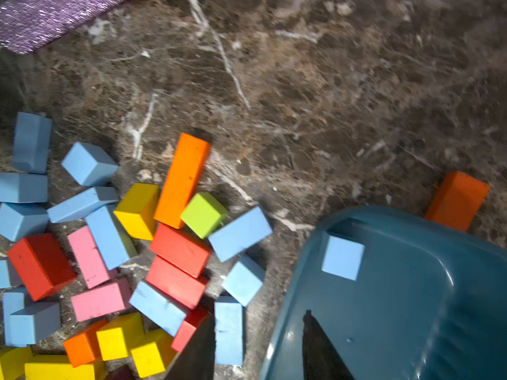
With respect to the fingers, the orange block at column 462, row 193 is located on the right.
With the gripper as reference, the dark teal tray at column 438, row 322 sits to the right.
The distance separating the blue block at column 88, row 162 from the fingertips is 22.8 cm.
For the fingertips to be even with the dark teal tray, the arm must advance 7.8 cm.
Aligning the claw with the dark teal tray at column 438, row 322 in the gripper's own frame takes 17.3 cm to the right and 10.1 cm down.
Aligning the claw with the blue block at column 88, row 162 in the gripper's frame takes 16.9 cm to the left and 2.2 cm up.
